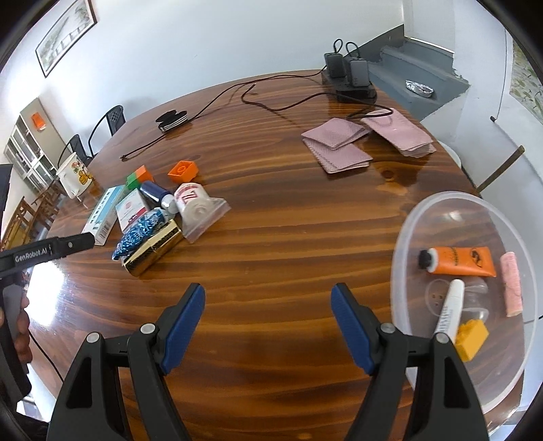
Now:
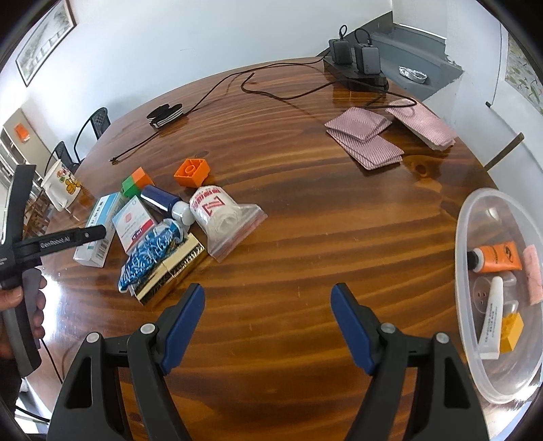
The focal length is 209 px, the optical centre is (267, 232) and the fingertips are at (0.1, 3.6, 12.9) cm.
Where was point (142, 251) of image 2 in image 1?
[134, 230]
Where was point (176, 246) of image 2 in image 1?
[160, 228]
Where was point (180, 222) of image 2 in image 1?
[167, 210]
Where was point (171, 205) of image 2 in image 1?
[161, 196]
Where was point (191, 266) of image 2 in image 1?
[170, 245]
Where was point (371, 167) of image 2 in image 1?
[333, 171]
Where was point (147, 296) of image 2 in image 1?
[132, 264]
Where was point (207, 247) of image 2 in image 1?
[183, 230]
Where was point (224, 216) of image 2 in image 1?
[197, 206]
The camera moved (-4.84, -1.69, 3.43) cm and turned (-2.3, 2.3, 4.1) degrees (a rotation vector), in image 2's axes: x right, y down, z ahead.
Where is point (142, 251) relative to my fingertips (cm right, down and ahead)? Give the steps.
Match in image 1: (134, 230)
Lens distortion: too large to triangulate
Depth by eye ≈ 16.5 cm
Right of the camera ≈ -11.3 cm
Down from the camera ≈ 1.8 cm
Offset = (right, down, depth) - fingertips = (-11.3, 1.8, 16.5) - (0.1, 3.6, 12.9) = (-11.4, -1.8, 3.6) cm
Between the fingers? no
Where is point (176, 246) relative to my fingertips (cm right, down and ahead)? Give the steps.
Match in image 1: (160, 228)
Lens distortion: too large to triangulate
Depth by eye ≈ 17.3 cm
Right of the camera ≈ -8.0 cm
Down from the camera ≈ 1.3 cm
Offset = (right, down, depth) - fingertips = (-8.0, 1.3, 17.3) - (0.1, 3.6, 12.9) = (-8.1, -2.3, 4.4) cm
Between the fingers? no
